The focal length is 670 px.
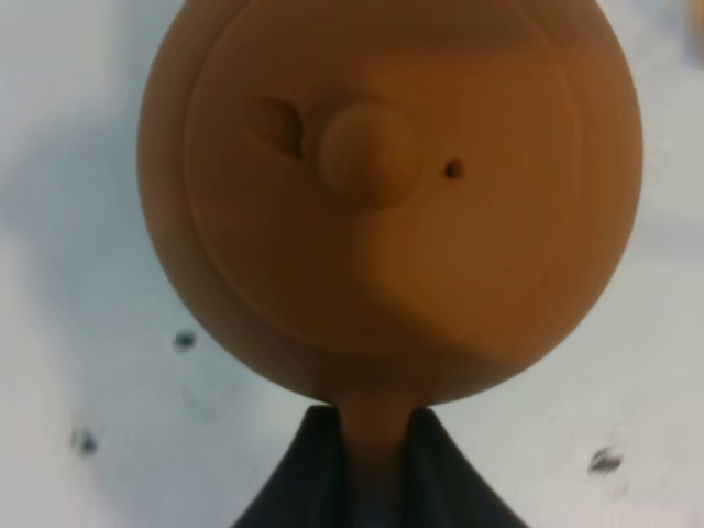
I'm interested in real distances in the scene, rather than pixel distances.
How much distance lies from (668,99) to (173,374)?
21.0 centimetres

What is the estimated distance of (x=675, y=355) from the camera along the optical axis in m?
0.238

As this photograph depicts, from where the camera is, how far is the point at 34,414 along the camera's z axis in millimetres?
268

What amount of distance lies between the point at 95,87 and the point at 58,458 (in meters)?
0.147

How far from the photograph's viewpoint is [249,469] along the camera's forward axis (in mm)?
257

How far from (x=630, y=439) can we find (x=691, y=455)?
0.069ft

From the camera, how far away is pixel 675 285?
239mm

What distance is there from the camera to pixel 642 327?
240 millimetres

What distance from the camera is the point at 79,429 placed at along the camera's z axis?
26.6cm

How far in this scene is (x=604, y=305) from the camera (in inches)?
9.52

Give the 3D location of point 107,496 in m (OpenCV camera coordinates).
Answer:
(-0.095, 0.092, 0.264)

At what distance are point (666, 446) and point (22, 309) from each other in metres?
0.248

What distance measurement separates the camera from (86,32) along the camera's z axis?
26.8 cm

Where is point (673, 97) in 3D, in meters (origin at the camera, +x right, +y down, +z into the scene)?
(0.115, -0.058, 0.241)

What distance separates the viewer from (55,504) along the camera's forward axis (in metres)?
0.266

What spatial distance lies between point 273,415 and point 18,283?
11.5cm

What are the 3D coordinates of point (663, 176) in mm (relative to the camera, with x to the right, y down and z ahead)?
(111, -30, 240)

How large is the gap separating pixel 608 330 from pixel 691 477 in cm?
5.8
